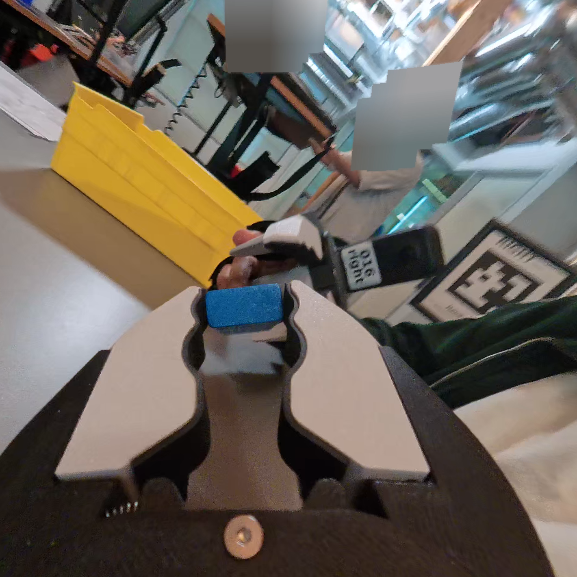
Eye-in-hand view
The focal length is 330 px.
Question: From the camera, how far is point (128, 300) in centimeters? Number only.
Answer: 28.7

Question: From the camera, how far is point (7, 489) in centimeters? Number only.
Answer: 5.1

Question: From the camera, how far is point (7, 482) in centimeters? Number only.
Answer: 5.2

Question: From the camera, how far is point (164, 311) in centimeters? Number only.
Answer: 10.5

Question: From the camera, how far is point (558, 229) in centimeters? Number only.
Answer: 300.9

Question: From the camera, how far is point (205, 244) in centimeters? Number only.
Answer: 42.1

